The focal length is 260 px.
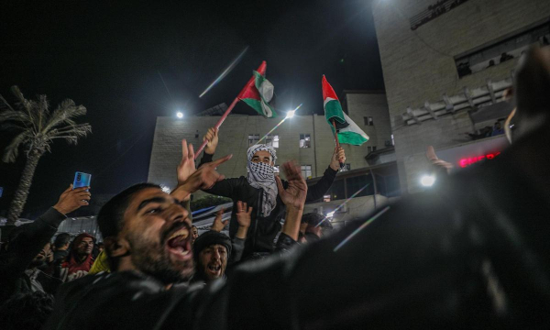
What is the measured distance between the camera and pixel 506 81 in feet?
32.5

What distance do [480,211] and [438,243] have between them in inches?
3.7

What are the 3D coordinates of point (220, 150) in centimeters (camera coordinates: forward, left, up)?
(2827, 586, 153)

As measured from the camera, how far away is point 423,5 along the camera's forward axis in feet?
47.5

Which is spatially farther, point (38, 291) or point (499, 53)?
point (499, 53)

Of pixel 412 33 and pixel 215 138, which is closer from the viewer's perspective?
pixel 215 138

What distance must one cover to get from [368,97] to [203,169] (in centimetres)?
2959

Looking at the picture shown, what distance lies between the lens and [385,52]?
15.4 m

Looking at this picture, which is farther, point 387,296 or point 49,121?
point 49,121

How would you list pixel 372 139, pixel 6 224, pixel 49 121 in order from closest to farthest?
1. pixel 6 224
2. pixel 49 121
3. pixel 372 139

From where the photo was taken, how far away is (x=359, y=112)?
28094mm

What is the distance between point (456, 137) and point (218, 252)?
1241 cm

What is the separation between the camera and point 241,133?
28.8 meters

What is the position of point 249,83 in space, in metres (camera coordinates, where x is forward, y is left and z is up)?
(5.36, 0.51, 1.65)

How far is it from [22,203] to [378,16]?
24848mm

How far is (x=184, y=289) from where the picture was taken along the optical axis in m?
0.86

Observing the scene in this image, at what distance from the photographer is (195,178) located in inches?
79.0

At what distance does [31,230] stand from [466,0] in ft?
59.3

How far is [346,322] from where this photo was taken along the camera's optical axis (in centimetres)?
49

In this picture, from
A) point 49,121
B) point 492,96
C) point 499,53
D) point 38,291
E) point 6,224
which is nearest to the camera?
point 38,291

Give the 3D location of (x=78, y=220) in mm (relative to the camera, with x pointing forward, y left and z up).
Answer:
(18297, 13685, -3860)

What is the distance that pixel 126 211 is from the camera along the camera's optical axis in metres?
1.54

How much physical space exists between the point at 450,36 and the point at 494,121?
17.4 feet
